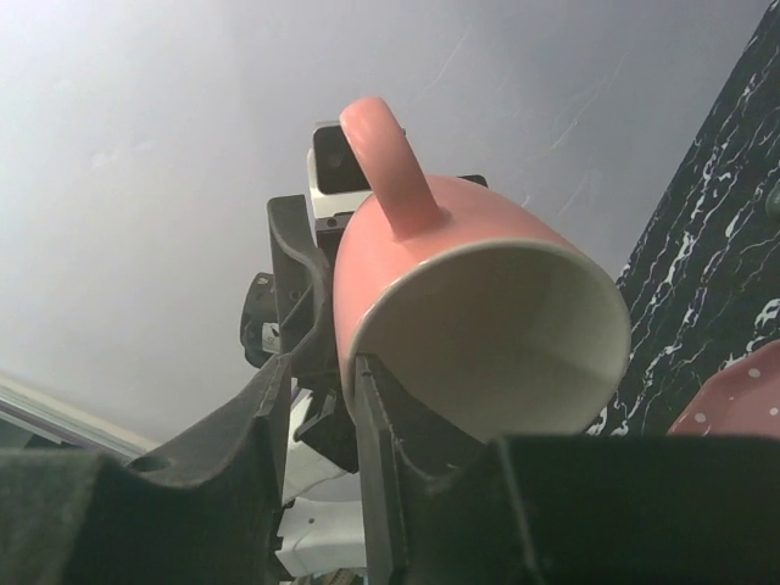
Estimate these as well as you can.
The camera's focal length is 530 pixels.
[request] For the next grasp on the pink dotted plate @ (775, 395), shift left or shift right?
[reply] right
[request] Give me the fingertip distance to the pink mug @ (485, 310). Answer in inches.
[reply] about 2.9 in
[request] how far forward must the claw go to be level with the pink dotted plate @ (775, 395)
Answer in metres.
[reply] about 0.090 m
